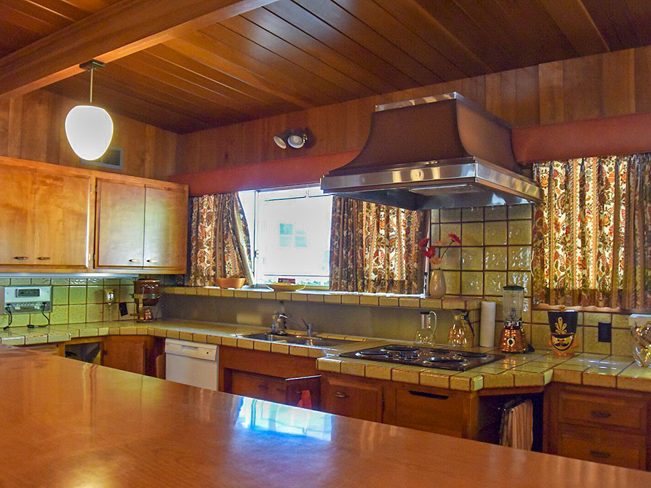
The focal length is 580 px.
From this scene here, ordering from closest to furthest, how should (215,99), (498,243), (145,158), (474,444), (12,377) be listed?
(474,444) → (12,377) → (498,243) → (215,99) → (145,158)

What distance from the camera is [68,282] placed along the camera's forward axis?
14.9 feet

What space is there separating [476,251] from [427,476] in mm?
2651

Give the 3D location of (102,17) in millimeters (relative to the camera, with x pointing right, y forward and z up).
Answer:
(-1089, 2858, 1107)

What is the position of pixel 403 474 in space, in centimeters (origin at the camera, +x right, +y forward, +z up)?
(14, 105, -42)

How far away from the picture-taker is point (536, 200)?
126 inches

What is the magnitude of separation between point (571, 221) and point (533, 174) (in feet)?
1.14

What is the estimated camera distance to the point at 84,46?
9.66 ft

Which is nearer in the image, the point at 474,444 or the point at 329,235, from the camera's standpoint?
the point at 474,444

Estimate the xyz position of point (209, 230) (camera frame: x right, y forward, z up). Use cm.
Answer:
(-97, 490, 11)

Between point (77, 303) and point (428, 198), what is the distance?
2.87 meters

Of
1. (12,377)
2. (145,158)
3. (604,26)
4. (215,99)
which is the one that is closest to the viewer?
(12,377)

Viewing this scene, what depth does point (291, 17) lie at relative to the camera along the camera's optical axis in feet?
9.37

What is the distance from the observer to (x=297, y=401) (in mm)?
2011

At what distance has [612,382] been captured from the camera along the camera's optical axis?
8.32 ft

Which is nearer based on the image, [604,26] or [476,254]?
[604,26]

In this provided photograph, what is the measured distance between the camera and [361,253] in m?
4.01

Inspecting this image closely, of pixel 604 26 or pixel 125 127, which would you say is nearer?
pixel 604 26

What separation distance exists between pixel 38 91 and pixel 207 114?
4.01ft

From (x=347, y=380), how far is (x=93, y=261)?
93.0 inches

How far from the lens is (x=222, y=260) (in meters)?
4.78

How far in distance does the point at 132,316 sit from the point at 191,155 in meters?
1.49

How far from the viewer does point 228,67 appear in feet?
11.7
